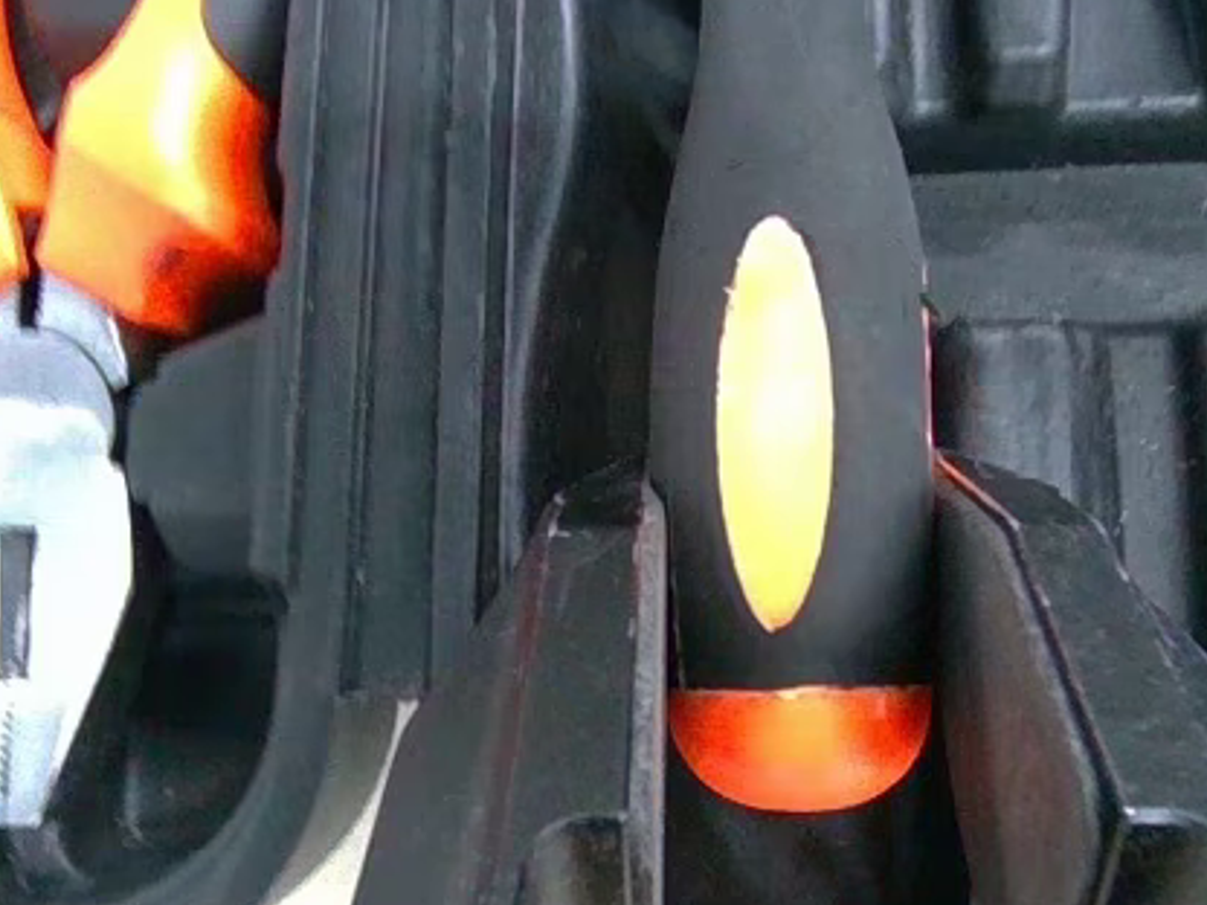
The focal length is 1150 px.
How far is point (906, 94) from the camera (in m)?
0.112
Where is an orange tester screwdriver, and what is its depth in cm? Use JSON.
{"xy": [149, 192], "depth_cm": 10.2}
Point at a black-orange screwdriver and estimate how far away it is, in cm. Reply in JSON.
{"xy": [793, 433], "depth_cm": 8.3}
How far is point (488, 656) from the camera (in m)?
0.068
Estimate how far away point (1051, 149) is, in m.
0.114
